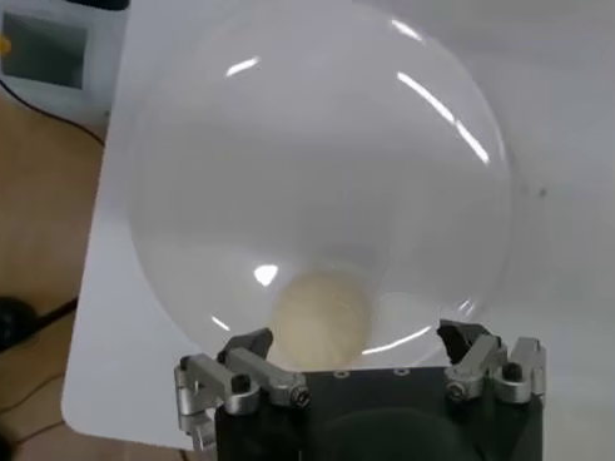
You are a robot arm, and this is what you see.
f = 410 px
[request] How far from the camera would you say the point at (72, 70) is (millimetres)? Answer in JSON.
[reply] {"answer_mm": 849}
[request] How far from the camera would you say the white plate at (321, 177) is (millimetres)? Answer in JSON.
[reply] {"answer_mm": 355}
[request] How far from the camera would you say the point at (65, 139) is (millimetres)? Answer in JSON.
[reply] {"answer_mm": 1058}
